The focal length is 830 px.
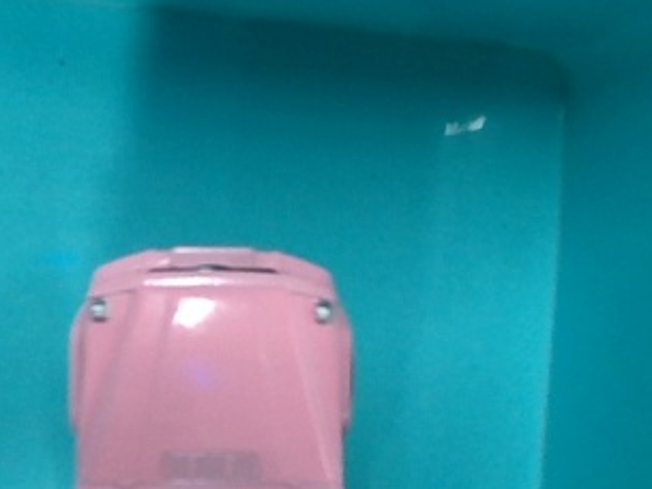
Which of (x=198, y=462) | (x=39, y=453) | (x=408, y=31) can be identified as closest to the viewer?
(x=198, y=462)

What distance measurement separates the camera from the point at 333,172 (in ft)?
0.639

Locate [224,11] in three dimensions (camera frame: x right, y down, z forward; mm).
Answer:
(-23, -52, 186)

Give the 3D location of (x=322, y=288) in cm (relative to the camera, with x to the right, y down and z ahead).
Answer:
(-0.1, 0.8, 15.8)

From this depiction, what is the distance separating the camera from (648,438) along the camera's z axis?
0.186m

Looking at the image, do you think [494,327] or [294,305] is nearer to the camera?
[294,305]

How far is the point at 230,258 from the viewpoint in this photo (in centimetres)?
15.8

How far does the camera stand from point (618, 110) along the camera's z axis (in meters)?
0.200

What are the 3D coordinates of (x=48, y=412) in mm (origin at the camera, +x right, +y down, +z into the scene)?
(-61, 37, 177)

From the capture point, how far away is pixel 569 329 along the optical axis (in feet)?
0.683

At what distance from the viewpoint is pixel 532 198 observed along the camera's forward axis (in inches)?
8.25

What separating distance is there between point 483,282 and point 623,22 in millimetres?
66

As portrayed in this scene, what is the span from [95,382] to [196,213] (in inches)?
2.06

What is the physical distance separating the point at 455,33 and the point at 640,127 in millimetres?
47

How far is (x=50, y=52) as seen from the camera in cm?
17.8

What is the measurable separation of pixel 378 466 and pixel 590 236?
7.5cm

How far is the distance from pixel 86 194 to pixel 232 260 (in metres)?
0.043

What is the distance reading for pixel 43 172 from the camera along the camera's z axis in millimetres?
177

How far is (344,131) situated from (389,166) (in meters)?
0.014

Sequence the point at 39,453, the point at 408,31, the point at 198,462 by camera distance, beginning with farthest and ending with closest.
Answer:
1. the point at 408,31
2. the point at 39,453
3. the point at 198,462

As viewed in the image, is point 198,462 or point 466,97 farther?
point 466,97

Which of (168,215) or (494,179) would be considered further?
(494,179)

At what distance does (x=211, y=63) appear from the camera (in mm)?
187
